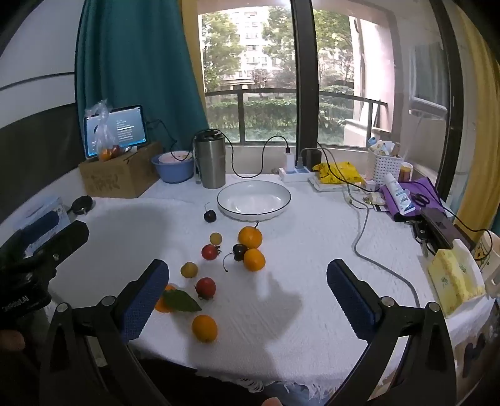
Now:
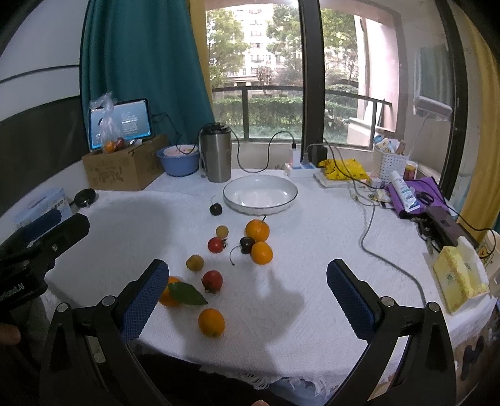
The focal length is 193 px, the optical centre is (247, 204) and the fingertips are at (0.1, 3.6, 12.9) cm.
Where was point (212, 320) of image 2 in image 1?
[205, 326]
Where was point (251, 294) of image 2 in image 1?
[243, 300]
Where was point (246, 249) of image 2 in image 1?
[238, 256]
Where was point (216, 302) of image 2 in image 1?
[209, 308]
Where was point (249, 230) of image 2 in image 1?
[242, 237]
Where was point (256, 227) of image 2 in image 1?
[248, 234]
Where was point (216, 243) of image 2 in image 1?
[210, 250]
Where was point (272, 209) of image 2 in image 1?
[266, 215]
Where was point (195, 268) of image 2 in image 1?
[189, 275]
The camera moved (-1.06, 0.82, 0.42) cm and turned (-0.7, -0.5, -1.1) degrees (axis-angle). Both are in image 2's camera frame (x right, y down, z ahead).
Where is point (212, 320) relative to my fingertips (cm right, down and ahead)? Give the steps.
Same point in image 1: (205, 326)
Lens distortion: too large to triangulate
Depth ≈ 18.6 cm
Right of the camera ≈ -3.9 cm
Down from the camera ≈ 13.2 cm
Offset = (right, down, depth) − fingertips = (-3.9, 13.2, 18.6) − (0.1, 3.6, 12.9) = (-4.0, 9.6, 5.7) cm
Between the fingers? no
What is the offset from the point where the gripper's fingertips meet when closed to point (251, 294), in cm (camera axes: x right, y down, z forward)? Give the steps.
Same point in image 1: (243, 300)
Lens distortion: small
Corrected for the turn = (243, 300) rotated by (0.7, 0.5, 1.1) degrees = (243, 297)
Disparity in x = 243 − 251 = -8 px, too small to triangulate
Depth ≈ 24.8 cm
Right of the camera ≈ 0.6 cm
Down from the camera ≈ 12.6 cm
Offset = (right, down, depth) − fingertips = (0.6, 12.6, 24.8) − (0.1, 3.6, 12.9) = (0.5, 9.0, 11.9) cm
Between the fingers? no
